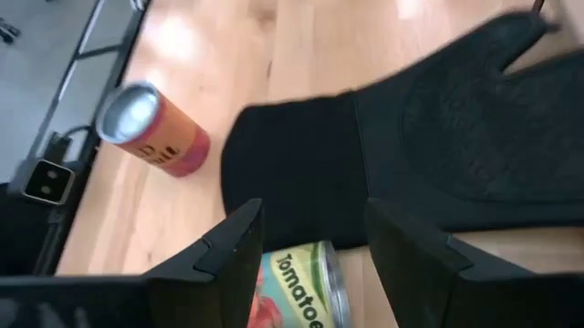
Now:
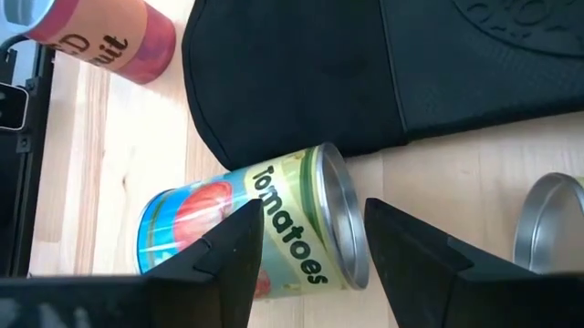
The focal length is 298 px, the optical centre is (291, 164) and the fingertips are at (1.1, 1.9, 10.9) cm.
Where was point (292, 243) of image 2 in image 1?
[305, 308]
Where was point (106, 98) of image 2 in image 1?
[143, 184]
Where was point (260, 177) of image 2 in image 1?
[282, 261]
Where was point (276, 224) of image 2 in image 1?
[295, 295]
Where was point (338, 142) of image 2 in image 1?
[332, 240]
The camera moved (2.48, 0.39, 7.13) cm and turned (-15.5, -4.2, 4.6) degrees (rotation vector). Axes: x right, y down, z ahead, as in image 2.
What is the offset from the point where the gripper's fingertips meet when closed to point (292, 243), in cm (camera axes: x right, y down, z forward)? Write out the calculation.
In image 1: (305, 308)
Lens distortion: small
With the camera's turn undone = (305, 308) rotated by (15.5, 4.2, -4.6) degrees = (333, 217)
Shift in x = 333 − 292 = 41 px
Pixels from centre = 333 − 291 = 42 px
Depth = (focal length × move right − pixels from centre × move ahead) ÷ shift = (298 × 2.48 − 42 × 7.13) ÷ 41 = (739.04 − 299.46) ÷ 41 = 439.58 ÷ 41 = 10.7 cm
Right of the camera = (x − centre x) × depth ÷ focal length = (292 − 291) × 10.7 ÷ 298 = 0.0 cm
Down from the camera = (y − centre y) × depth ÷ focal length = (243 − 164) × 10.7 ÷ 298 = 2.8 cm
Offset = (right, down, depth) − fingertips = (0.0, 2.8, 10.7) − (1.1, 1.9, 10.9) = (-1.1, 0.9, -0.2) cm
Between the fingers? yes
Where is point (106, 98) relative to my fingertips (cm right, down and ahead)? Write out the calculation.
In image 1: (143, 184)
Lens distortion: small
With the camera's turn undone = (143, 184) rotated by (15.5, 4.2, -4.6) degrees = (166, 114)
Shift in x = 166 − 106 = 60 px
Pixels from centre = 166 − 291 = -125 px
Depth = (focal length × move right − pixels from centre × move ahead) ÷ shift = (298 × 2.48 − (-125) × 7.13) ÷ 60 = (739.04 − (-891.25)) ÷ 60 = 1630.29 ÷ 60 = 27.2 cm
Right of the camera ≈ -17.1 cm
Down from the camera ≈ -6.1 cm
Offset = (right, down, depth) − fingertips = (-17.1, -6.1, 27.2) − (1.1, 1.9, 10.9) = (-18.2, -8.0, 16.3) cm
Between the fingers? no
